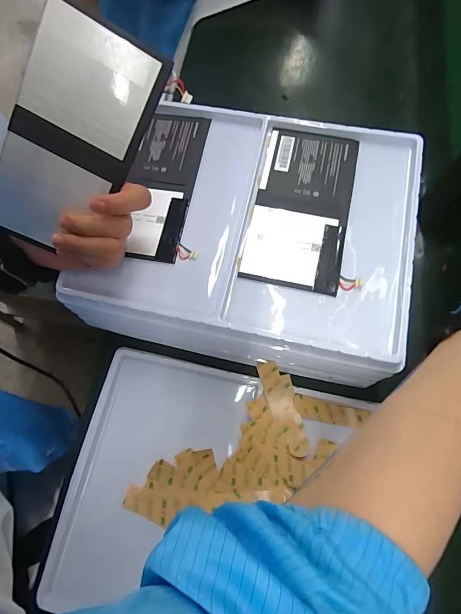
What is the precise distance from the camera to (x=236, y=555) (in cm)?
15.8

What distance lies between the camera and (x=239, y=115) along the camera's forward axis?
0.39 meters

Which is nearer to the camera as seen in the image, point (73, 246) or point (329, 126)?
point (73, 246)

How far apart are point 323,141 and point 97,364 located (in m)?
0.91

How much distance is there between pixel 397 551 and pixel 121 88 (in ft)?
1.09

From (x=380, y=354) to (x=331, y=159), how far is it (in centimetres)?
20.6

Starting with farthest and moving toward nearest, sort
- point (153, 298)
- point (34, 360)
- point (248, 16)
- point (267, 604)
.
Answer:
point (34, 360) > point (248, 16) > point (153, 298) > point (267, 604)

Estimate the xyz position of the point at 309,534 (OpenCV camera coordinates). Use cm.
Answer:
(3.9, 11.4, 18.1)

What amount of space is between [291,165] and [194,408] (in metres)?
0.28

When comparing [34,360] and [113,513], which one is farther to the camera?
[34,360]

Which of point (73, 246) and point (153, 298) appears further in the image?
point (153, 298)

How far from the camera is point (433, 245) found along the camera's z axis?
16.88 inches

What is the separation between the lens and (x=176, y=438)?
0.40 m

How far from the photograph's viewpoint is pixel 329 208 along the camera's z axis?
35.2cm

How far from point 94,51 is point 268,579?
0.33 metres

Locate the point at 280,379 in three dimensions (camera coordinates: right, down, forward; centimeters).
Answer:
(5.1, 7.5, 36.7)

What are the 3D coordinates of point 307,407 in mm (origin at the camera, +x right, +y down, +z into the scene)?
(78, 102, 366)

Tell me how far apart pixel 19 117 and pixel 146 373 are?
0.861 feet

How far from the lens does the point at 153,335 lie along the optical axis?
1.262ft

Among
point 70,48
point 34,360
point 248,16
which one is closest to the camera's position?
point 70,48

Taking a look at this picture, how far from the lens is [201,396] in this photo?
401 mm

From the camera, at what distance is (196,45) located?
24.52 inches

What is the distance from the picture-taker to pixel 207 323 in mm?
316
